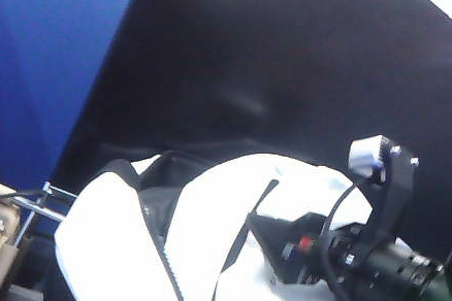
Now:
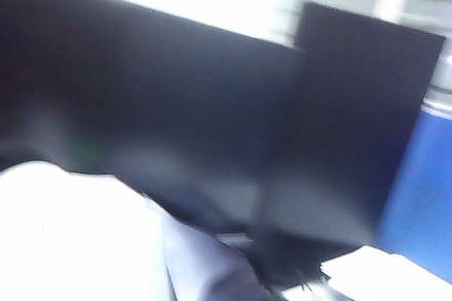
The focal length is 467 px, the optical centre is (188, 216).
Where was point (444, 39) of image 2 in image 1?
out of view
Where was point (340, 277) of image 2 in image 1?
out of view
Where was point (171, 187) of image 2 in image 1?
hidden
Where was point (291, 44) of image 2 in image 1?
out of view
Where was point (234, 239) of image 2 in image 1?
out of view
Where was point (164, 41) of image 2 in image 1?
out of view
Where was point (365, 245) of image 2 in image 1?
out of view
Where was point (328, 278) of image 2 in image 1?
out of view
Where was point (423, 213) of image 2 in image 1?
out of view
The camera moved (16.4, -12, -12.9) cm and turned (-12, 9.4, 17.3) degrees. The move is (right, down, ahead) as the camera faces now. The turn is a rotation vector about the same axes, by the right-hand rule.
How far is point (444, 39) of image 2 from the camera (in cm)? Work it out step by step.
Same point in image 1: out of view, so can't triangulate
Depth ≈ 89.4 cm
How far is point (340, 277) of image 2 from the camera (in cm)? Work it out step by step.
Same point in image 1: out of view, so can't triangulate
Depth ≈ 90.4 cm
